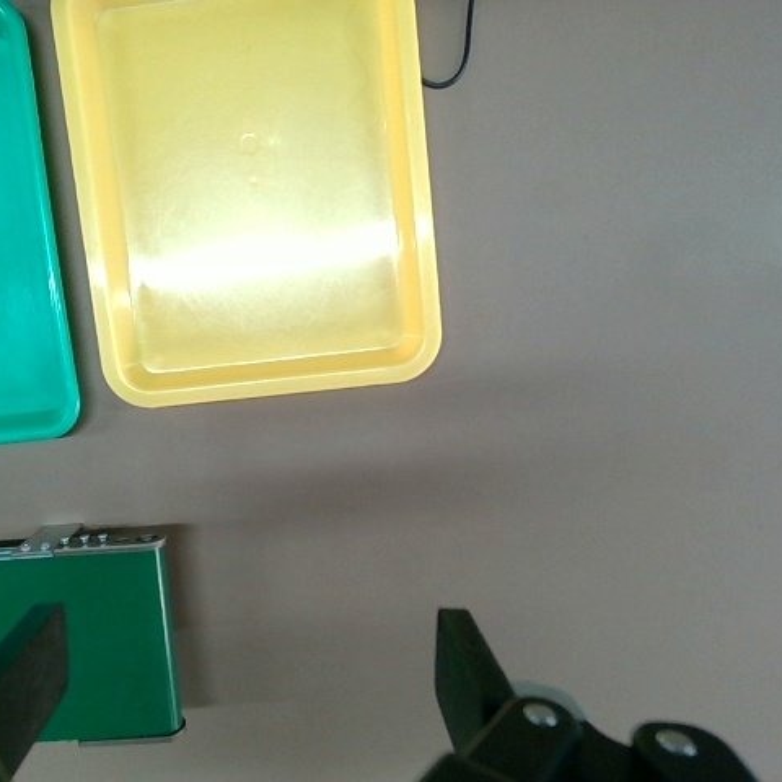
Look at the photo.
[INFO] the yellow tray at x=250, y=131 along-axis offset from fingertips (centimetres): 35.8
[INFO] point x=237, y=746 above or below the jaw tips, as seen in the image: below
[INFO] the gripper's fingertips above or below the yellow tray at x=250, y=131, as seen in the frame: below
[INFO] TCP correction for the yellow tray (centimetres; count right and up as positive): [-2.4, 22.6]
